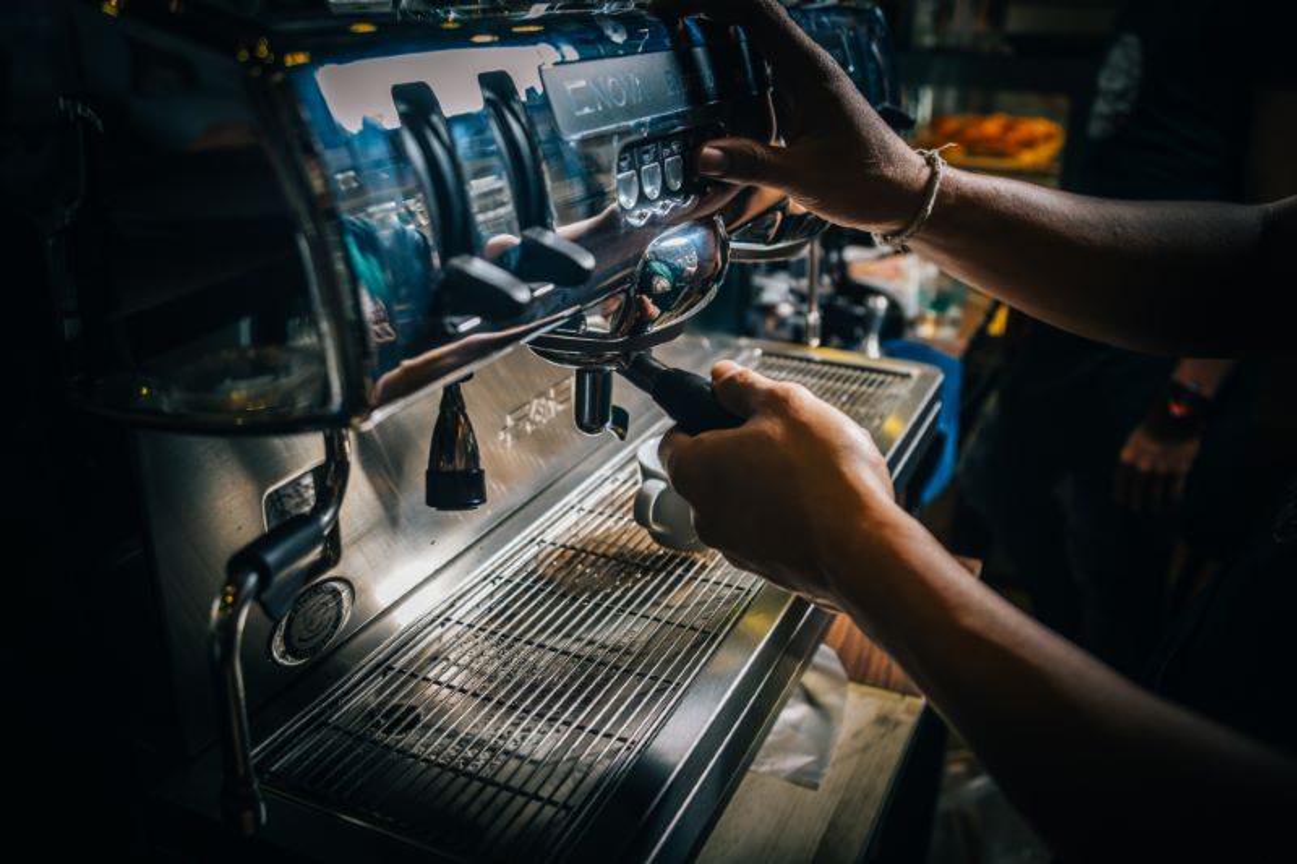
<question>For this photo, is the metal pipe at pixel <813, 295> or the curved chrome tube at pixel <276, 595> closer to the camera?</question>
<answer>the curved chrome tube</answer>
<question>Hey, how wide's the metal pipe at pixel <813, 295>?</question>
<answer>about 1.3 centimetres</answer>
